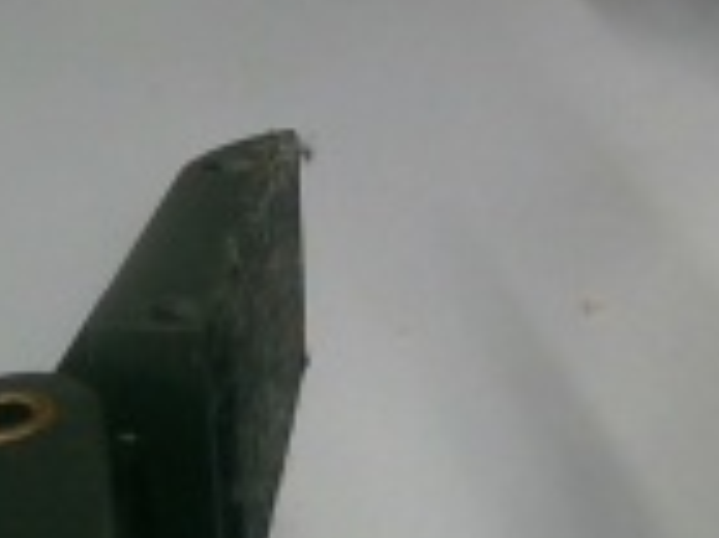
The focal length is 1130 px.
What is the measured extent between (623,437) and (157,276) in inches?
3.87

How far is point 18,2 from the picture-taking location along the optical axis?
9.17 inches

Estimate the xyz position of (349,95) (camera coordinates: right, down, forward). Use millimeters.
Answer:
(-2, -31, 201)

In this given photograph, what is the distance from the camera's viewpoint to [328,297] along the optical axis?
184 millimetres

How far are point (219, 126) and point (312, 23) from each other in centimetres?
2.7

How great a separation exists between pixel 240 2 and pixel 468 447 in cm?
10.1

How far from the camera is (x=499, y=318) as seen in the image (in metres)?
0.17

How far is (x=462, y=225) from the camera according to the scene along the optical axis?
0.602 feet

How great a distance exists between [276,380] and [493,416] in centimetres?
7.8

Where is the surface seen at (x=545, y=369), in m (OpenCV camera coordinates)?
(0.028, 0.015, 0.169)

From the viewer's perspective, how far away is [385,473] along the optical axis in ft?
0.55

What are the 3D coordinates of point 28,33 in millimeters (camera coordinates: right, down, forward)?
(-66, -48, 228)

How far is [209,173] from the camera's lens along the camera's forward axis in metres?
0.10

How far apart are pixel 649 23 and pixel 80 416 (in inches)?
5.86

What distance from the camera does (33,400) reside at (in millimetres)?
73

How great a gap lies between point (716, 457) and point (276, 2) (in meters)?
0.12

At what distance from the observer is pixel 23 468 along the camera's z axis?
6.7 centimetres

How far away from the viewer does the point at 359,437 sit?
0.17 metres
